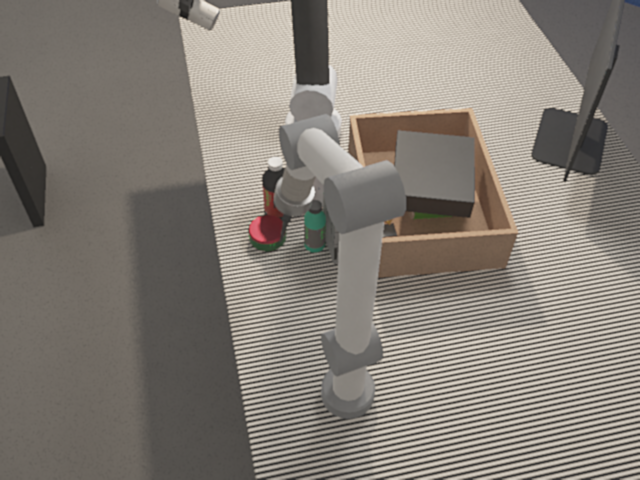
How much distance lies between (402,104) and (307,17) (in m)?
0.462

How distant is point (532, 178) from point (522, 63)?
47.1cm

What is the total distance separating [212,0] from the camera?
11.607 ft

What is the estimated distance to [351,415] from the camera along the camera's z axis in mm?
1285

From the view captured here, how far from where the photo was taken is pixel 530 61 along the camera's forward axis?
2016 millimetres

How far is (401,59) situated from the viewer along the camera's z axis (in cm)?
201.6

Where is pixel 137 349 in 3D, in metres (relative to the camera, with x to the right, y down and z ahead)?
(-0.584, 0.350, 2.230)

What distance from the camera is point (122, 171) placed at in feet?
9.007

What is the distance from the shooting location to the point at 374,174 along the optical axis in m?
0.886

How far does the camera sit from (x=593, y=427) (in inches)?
50.92

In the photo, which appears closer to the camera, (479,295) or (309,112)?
(479,295)

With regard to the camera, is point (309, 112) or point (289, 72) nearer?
point (309, 112)

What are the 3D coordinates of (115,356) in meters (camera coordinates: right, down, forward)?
(-0.649, 0.370, 2.213)

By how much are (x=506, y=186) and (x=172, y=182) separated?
144.8 cm

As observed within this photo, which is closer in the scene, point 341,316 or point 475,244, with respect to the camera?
point 341,316

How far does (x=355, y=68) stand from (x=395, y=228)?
608 mm

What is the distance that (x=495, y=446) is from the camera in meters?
1.268
